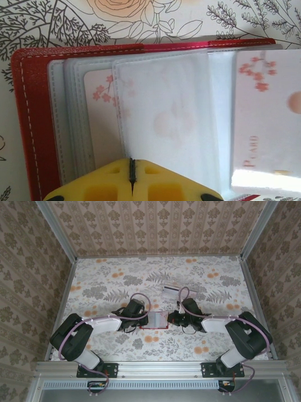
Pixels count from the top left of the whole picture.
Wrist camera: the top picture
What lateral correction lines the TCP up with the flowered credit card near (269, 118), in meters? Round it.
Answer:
0.07 m right
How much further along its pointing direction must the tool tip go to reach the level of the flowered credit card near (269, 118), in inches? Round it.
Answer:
1 in
